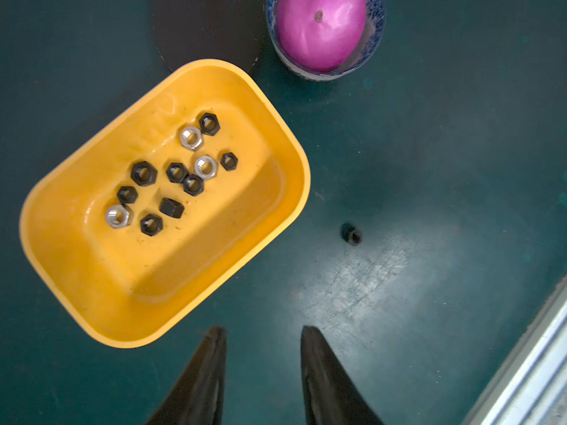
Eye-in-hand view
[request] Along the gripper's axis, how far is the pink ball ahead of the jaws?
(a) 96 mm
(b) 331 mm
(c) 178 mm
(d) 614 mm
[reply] (c) 178 mm
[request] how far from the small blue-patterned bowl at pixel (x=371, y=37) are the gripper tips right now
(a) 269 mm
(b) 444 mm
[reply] (a) 269 mm
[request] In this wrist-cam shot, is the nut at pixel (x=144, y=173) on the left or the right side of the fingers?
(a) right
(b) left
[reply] (b) left
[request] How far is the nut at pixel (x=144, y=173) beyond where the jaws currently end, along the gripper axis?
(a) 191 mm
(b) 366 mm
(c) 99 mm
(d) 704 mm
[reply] (a) 191 mm
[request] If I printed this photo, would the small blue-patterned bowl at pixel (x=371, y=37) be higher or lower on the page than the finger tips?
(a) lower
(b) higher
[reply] (b) higher
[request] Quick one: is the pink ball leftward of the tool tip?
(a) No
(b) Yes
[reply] (a) No
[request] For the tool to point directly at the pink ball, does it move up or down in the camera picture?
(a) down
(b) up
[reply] (b) up
